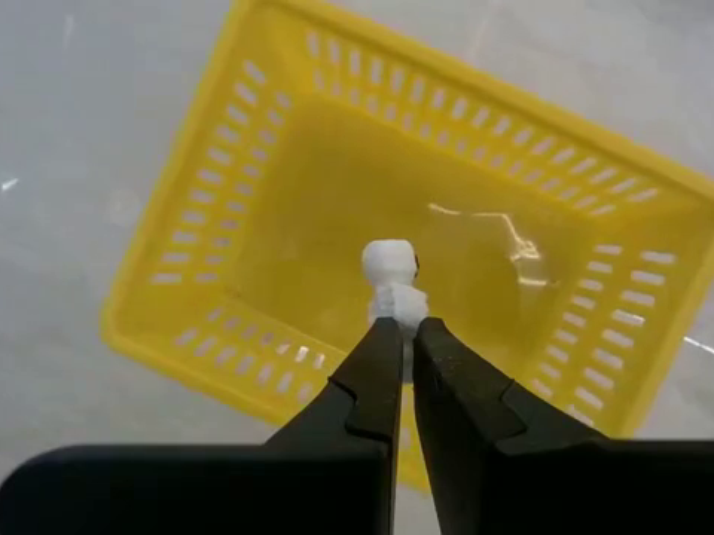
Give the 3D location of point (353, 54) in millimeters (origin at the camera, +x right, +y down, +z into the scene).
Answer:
(-1, -64, 146)

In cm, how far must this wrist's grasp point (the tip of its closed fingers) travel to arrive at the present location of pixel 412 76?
8.3

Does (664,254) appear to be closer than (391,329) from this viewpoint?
No

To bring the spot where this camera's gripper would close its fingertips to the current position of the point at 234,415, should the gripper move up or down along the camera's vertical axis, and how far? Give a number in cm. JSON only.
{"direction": "down", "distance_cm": 4.2}

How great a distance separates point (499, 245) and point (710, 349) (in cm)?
9.7

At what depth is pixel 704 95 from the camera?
186mm

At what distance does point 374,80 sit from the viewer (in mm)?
158

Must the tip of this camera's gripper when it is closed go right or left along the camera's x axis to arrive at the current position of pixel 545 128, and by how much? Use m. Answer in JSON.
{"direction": "right", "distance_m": 0.041}

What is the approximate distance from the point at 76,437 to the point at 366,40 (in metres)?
0.191

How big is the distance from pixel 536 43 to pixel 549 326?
111mm

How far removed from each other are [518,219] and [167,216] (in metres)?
0.126

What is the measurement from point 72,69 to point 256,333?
13.0cm

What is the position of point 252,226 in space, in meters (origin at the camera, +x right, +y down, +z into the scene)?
(-0.041, -0.016, 0.191)

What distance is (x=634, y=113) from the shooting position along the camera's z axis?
0.615 feet

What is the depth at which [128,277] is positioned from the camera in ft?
0.452

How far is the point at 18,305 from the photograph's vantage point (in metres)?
0.201

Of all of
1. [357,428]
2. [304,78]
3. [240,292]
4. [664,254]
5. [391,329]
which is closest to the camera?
[357,428]

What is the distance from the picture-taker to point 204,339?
16.1cm

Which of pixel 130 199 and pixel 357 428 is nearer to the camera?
pixel 357 428

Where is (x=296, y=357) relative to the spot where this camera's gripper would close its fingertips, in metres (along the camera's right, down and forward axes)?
(-0.035, 0.014, 0.068)

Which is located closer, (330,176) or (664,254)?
(664,254)

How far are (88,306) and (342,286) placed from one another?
10.4cm

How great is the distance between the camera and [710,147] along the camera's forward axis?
7.35 inches

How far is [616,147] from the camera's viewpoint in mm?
134

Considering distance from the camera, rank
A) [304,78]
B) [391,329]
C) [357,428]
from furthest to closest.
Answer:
[304,78] > [391,329] > [357,428]

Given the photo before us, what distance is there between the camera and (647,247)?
0.156m

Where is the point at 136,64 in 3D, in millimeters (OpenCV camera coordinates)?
(-88, -81, 194)
